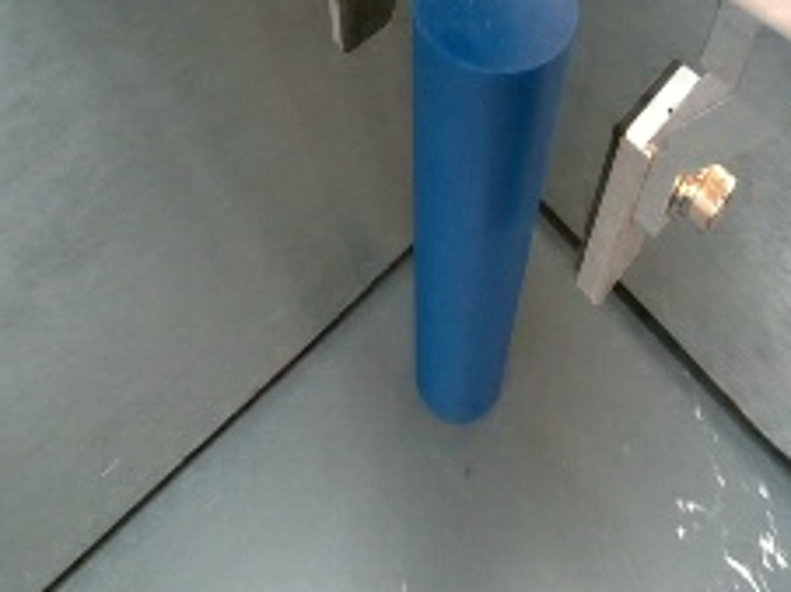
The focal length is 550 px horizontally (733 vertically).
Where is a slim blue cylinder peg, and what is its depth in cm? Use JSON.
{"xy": [495, 22], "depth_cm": 12.9}
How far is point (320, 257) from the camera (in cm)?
24.8
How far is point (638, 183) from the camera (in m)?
0.109
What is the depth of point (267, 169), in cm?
23.4
